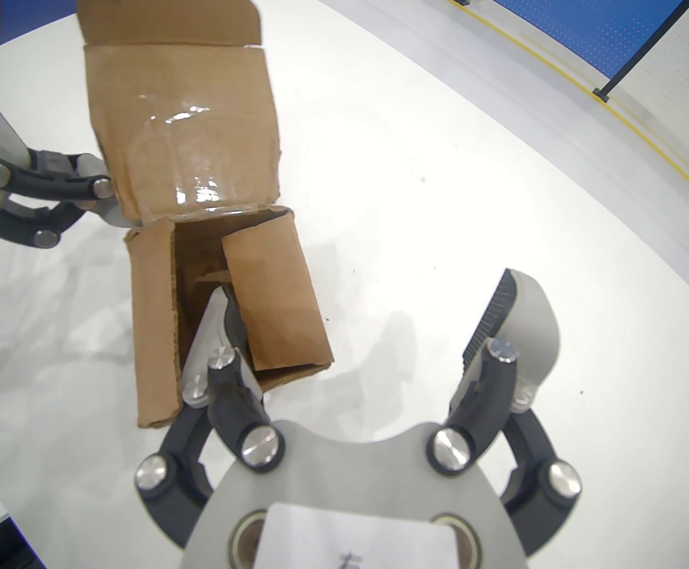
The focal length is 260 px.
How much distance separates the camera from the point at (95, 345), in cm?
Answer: approximately 16.3 centimeters
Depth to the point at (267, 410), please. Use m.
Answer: approximately 0.172 meters
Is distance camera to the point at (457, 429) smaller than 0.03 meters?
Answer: no
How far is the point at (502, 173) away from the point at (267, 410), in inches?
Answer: approximately 14.2 inches
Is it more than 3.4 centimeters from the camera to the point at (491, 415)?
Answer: yes
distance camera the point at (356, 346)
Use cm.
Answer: approximately 20.2 centimeters
